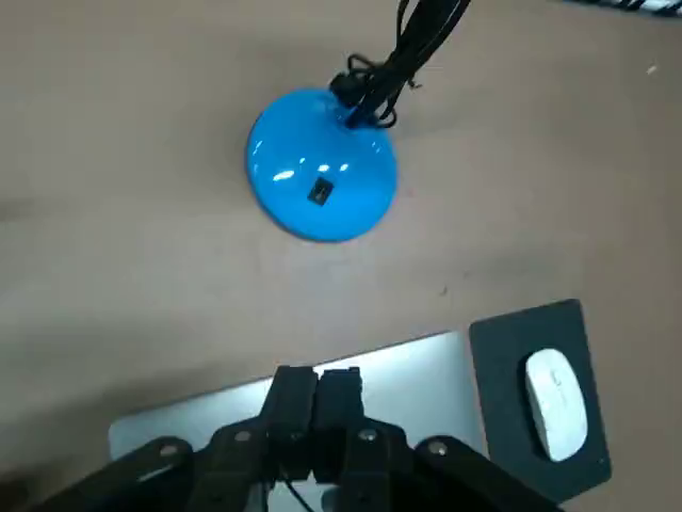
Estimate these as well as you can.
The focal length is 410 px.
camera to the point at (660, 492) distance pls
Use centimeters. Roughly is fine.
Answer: 49 centimeters.
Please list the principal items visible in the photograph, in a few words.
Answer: Blue lamp-like base, black cords, white mouse, dark pad, silver panel, black gripper
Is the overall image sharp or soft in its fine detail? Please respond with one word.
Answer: Soft
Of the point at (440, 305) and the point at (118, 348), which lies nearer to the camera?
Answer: The point at (118, 348).
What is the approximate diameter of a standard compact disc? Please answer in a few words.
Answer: About 12 centimetres
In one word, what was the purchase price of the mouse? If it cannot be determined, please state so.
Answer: Indeterminable
